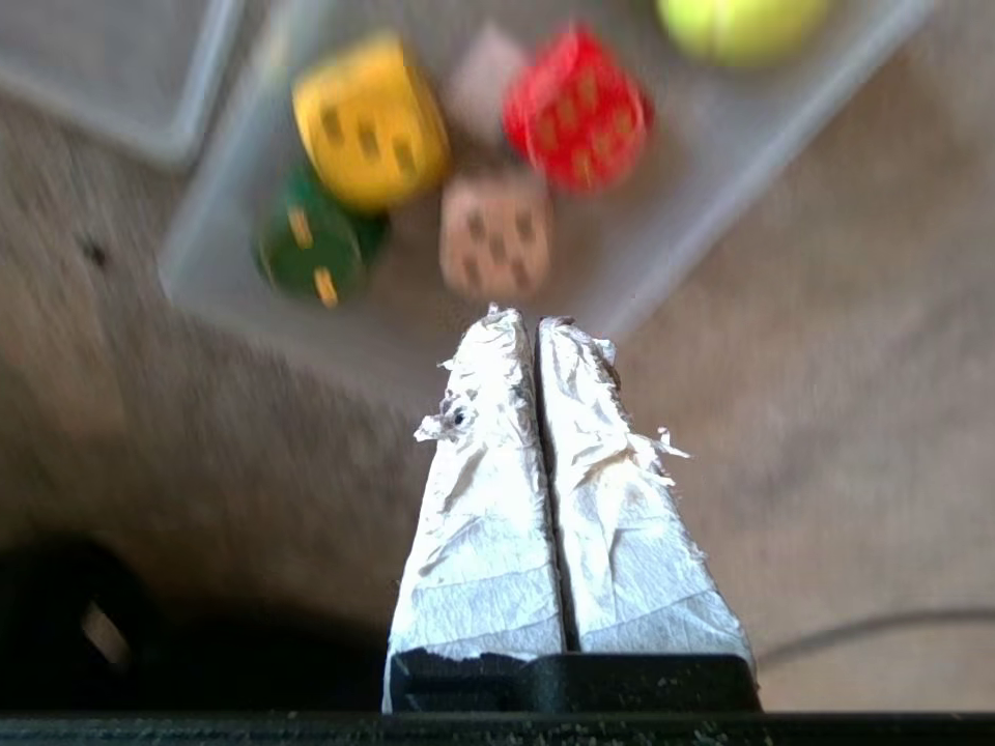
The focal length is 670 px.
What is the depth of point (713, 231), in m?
0.334
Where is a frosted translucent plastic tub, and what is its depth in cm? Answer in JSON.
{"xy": [739, 120], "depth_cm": 30.1}
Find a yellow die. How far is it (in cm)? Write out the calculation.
Location: (366, 107)
Edge pixels: (310, 159), (432, 96)
Apparent span = √((432 − 310)² + (159 − 96)²) = 137 px
True span ≈ 5.4 cm
Depth = focal length × true span ÷ apparent span = 670 × 5.4 ÷ 137 = 26.4 cm
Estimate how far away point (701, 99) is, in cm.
29.4
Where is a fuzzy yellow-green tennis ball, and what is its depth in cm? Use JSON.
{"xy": [734, 32], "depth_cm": 23.0}
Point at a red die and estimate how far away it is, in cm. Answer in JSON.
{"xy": [577, 112], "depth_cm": 25.9}
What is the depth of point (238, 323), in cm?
35.8
